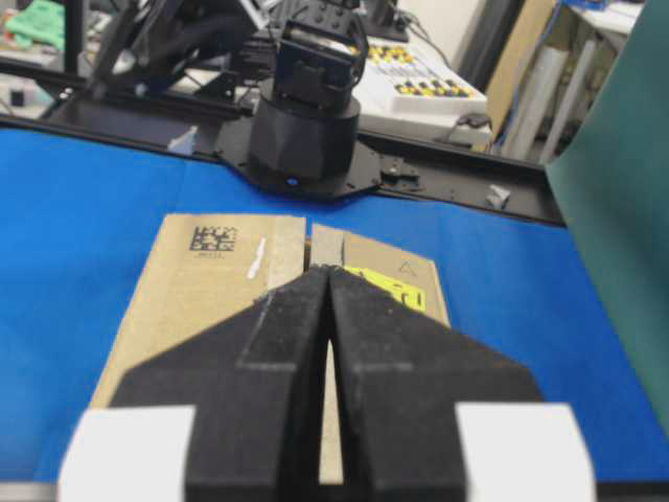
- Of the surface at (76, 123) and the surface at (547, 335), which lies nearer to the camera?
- The surface at (547, 335)
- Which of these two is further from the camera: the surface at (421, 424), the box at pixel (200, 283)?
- The box at pixel (200, 283)
